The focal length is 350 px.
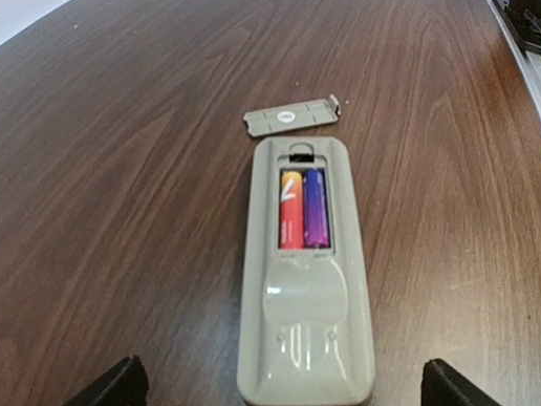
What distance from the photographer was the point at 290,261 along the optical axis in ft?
0.44

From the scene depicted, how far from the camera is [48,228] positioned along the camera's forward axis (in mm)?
178

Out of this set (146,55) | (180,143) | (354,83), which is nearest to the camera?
(180,143)

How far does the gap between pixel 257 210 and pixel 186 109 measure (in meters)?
0.12

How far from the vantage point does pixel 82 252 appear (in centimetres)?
16.6

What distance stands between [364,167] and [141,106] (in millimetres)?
167

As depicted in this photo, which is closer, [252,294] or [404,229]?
[252,294]

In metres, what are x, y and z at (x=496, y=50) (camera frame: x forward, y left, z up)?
(0.290, -0.233, 0.157)

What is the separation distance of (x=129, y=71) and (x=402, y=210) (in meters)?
0.26

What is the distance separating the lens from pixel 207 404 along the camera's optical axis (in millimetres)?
119

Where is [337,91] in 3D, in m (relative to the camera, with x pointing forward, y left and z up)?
(0.241, -0.047, 0.079)

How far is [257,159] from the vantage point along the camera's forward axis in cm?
17.8

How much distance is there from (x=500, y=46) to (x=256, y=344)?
379 millimetres

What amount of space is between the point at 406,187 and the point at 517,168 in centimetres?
8.4

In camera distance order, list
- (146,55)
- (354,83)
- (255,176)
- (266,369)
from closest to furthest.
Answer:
(266,369)
(255,176)
(354,83)
(146,55)

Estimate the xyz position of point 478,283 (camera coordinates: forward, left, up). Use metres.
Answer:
(0.142, -0.097, -0.038)

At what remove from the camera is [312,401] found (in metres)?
0.10

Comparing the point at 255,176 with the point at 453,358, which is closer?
the point at 453,358

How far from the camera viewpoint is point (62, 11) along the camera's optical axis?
47.0cm

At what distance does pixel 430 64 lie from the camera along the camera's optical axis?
268mm

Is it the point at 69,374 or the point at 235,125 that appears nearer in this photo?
the point at 69,374

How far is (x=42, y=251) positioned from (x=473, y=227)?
233 mm

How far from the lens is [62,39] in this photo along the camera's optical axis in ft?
1.22
